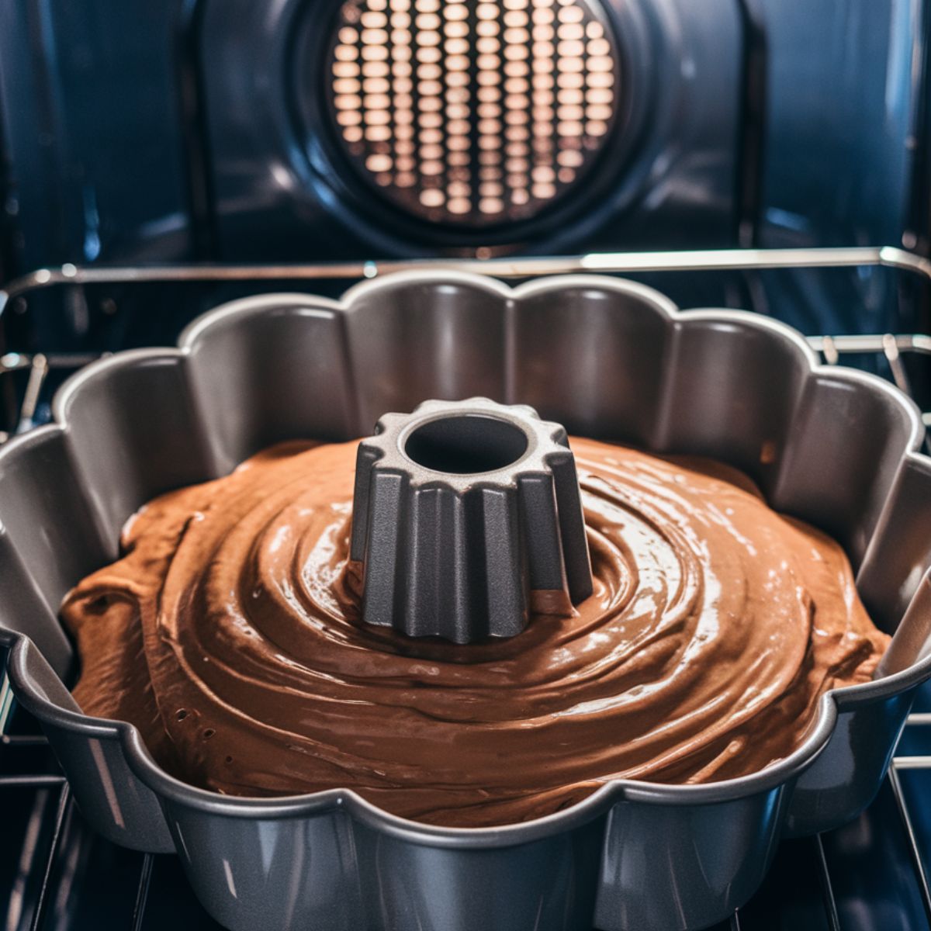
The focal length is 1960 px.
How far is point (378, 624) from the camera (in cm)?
52.0
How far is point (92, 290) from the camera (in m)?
0.669
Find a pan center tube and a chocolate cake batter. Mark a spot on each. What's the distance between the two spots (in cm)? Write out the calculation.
Pan center tube: pixel (467, 520), depth ≈ 50.9 cm
Chocolate cake batter: pixel (465, 713), depth ≈ 48.9 cm
Gap in the image plane ≈ 4.7 cm
Depth gap = 50.9 - 48.9 = 2.0 cm
Straight-line distance = √(gap in the image plane² + depth gap²) = √(4.7² + 2.0²) = 5.1 cm
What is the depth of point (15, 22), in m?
0.626
